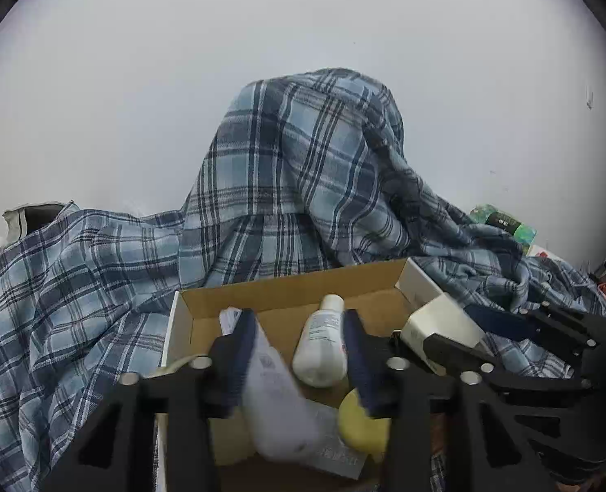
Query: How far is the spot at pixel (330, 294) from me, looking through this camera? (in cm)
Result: 23
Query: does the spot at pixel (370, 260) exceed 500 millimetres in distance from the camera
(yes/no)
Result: No.
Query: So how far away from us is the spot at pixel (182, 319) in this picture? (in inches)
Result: 8
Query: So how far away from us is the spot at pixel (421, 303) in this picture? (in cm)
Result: 24
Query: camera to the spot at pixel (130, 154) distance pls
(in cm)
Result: 29
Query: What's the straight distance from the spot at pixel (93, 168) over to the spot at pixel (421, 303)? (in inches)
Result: 19
